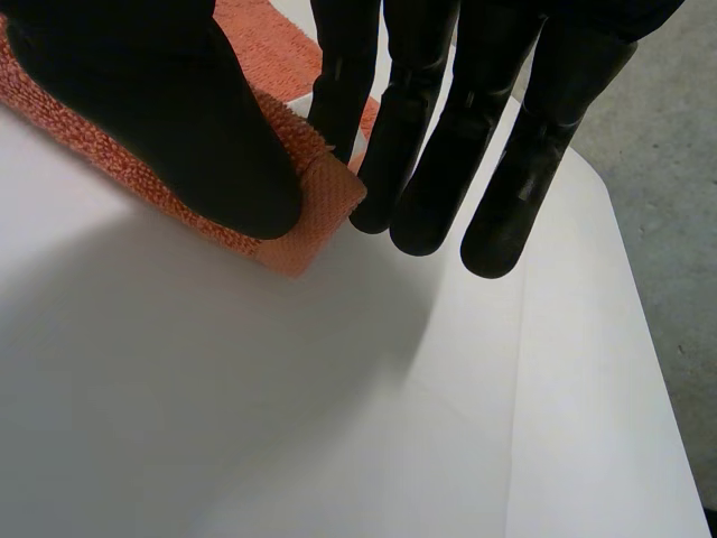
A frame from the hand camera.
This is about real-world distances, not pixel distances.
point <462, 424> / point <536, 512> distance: 1.5in
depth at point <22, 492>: 3.3in
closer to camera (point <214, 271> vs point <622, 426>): point <214, 271>
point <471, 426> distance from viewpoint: 6.2in
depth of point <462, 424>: 6.1in
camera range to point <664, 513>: 7.9in
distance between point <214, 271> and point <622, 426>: 8.5in
